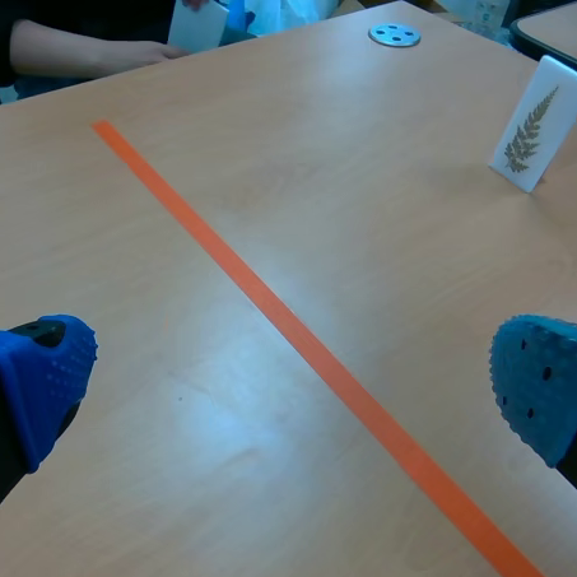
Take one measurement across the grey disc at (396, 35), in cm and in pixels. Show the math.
Physical size ≈ 7.6 cm
Opposite edges: (370, 35), (419, 35)
Size in pixels = 419 - 370 = 49 px
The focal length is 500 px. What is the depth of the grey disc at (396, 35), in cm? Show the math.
Depth = focal length * physical size / size in pixels = 500 * 7.6 / 49 = 77.6 cm
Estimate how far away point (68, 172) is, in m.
0.50
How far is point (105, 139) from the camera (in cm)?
53.8
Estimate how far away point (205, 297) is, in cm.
40.3
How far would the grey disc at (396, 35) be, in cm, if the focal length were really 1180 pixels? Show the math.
Depth = focal length * physical size / size in pixels = 1180 * 7.6 / 49 = 183.0 cm
